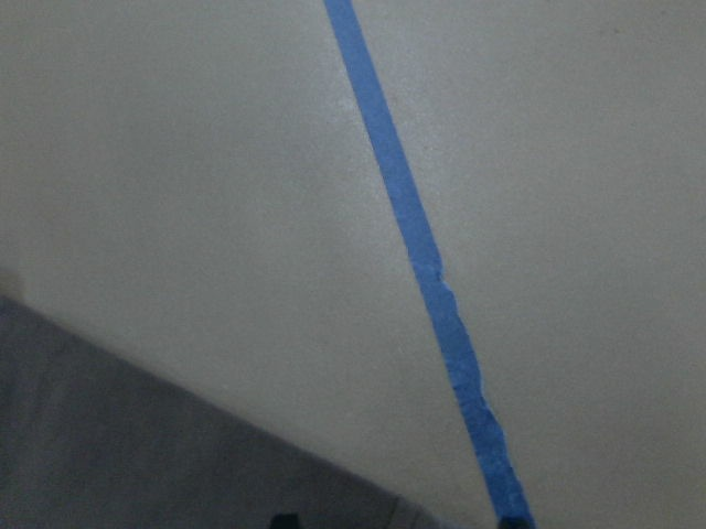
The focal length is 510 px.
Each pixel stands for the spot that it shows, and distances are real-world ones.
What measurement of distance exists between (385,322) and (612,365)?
0.07 meters

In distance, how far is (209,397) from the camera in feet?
0.55

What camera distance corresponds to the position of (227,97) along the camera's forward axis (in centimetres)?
19.8

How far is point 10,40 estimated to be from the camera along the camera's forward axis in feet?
0.71

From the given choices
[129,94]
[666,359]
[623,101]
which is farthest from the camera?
[129,94]

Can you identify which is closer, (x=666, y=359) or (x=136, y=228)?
(x=666, y=359)

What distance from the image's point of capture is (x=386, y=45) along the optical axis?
198 mm

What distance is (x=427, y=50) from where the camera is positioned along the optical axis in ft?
0.64

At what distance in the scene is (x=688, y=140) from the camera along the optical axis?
0.18 metres

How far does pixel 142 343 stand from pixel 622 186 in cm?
17.3

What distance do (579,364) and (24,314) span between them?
0.19m

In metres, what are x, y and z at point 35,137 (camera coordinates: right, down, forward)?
(-0.126, -0.050, 0.202)

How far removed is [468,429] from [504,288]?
47mm

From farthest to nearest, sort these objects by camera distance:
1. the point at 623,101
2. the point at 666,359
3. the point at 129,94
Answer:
the point at 129,94, the point at 623,101, the point at 666,359

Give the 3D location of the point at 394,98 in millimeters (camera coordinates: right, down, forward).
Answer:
(15, -62, 191)

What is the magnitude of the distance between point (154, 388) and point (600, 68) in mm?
194

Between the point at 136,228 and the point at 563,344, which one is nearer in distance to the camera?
the point at 563,344

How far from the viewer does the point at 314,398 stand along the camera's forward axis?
0.17 metres

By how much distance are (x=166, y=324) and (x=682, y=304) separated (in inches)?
6.70

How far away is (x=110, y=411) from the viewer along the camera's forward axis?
0.17m

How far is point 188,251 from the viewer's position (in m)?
0.18

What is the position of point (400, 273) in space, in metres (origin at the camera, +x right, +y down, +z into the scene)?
(0.016, 0.004, 0.173)

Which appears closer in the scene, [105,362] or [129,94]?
[105,362]
